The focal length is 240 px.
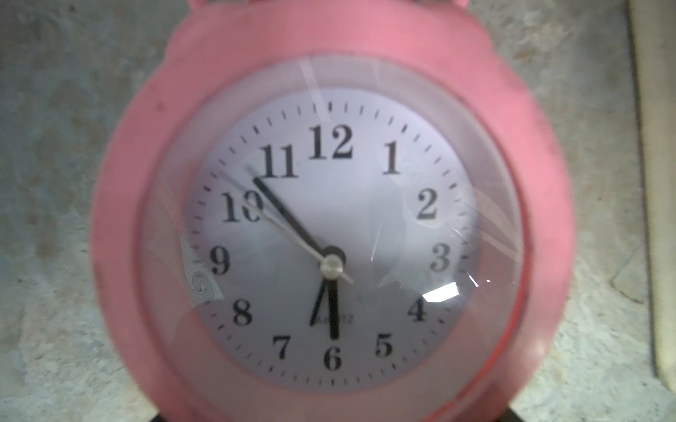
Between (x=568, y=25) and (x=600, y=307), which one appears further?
(x=600, y=307)

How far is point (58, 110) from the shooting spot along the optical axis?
8.3 centimetres

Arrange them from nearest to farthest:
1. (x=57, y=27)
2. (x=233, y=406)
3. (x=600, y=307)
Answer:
(x=233, y=406), (x=57, y=27), (x=600, y=307)

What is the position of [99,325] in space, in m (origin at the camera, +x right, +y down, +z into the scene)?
(-0.099, 0.043, 0.100)

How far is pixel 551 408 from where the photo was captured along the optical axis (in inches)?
4.28

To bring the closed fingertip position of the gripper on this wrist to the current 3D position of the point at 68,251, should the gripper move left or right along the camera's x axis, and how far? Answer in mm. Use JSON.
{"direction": "left", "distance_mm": 104}

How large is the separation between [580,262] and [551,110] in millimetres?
58

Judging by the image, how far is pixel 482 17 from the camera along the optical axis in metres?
0.078

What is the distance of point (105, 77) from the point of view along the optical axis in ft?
0.267

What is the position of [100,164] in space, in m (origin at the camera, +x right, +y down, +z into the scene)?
(-0.085, -0.018, 0.087)

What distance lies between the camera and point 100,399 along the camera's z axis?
0.106 meters

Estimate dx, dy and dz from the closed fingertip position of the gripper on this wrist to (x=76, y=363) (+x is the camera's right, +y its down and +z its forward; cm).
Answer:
(-11.3, 1.0, 0.8)

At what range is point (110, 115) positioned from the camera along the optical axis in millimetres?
84

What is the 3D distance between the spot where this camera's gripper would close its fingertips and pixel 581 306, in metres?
0.105

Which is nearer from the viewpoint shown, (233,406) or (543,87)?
(233,406)

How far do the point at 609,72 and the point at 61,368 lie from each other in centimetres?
24.2

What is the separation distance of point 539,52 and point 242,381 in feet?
0.430

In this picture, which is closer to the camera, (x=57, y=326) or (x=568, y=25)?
(x=568, y=25)

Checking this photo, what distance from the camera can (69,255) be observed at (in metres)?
0.093

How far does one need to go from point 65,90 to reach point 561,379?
22.5 centimetres

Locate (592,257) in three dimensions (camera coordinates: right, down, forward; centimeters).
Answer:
(10.4, 1.6, 9.5)

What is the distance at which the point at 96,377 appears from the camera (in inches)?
4.12

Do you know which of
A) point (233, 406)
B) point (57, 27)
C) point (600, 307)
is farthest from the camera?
point (600, 307)

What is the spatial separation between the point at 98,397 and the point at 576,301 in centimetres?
21.3

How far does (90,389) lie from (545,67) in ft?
0.721

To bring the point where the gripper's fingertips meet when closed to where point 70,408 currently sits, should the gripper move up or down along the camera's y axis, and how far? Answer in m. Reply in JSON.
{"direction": "down", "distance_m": 0.032}

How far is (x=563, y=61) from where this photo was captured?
0.081 m
